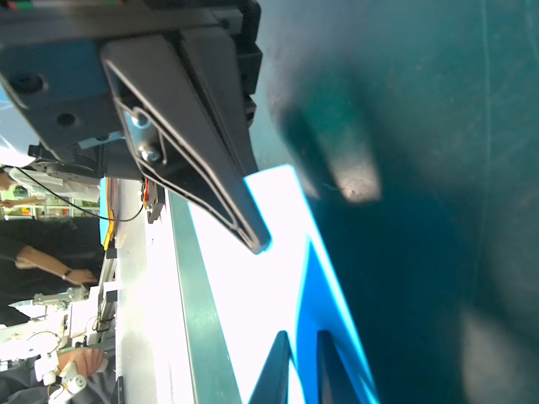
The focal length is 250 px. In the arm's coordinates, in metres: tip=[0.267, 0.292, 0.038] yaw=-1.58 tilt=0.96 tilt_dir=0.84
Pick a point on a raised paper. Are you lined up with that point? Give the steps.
Raised paper: pixel (322, 289)
Where the gripper would land if lowered straight down: (297, 351)
Gap right in the image ≈ 0.010 m
Gap up in the image ≈ 0.022 m
Image right, in the arm's axes = (cos(yaw), sin(yaw)) = (cos(-1.58), sin(-1.58)) = (-0.009, -1.000)
Image up, in the arm's axes = (-sin(yaw), cos(yaw)) = (1.000, -0.009)
Move = gap right · image right + gap up · image up = 0.010 · (-0.009, -1.000) + 0.022 · (1.000, -0.009) = (0.022, -0.010) m
Goal = tip + move = (0.267, 0.292) + (0.022, -0.010) = (0.289, 0.282) m
Distance to move = √(0.022² + (-0.010)²) = 0.024 m
Lined up (within 0.02 m)? 0.024 ≥ 0.02, so no
